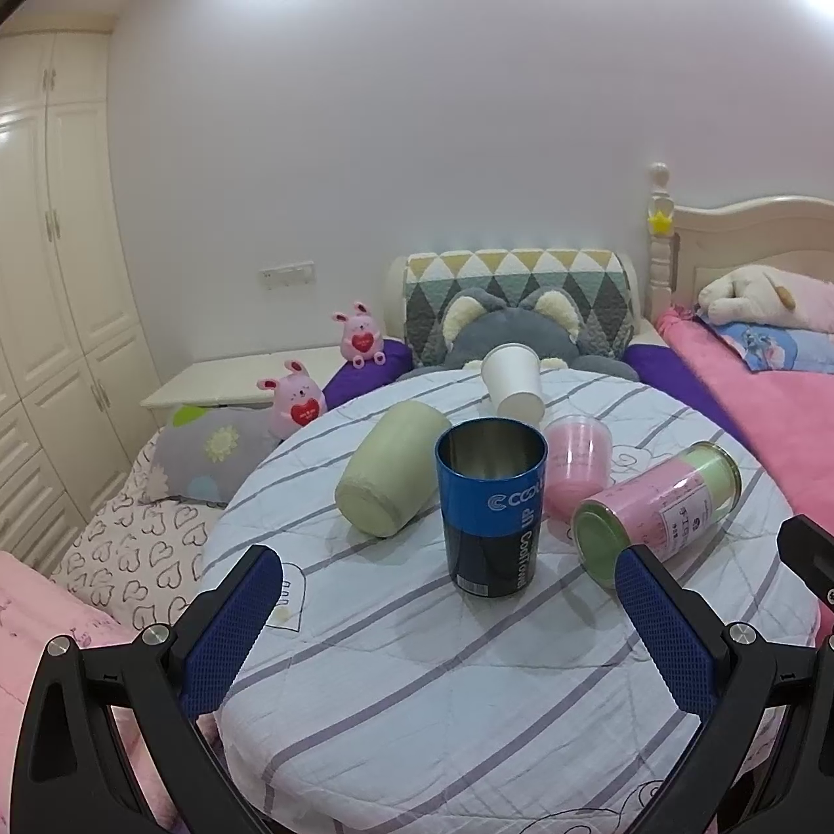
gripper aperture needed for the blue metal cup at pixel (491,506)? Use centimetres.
5.8 cm
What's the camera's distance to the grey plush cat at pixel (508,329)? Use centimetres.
96.3 cm
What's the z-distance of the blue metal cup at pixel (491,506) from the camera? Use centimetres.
21.1 cm
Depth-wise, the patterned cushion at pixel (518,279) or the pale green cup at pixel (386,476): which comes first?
the pale green cup
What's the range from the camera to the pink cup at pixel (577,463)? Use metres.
0.289 m
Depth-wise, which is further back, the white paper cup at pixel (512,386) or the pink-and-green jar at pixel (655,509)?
the white paper cup
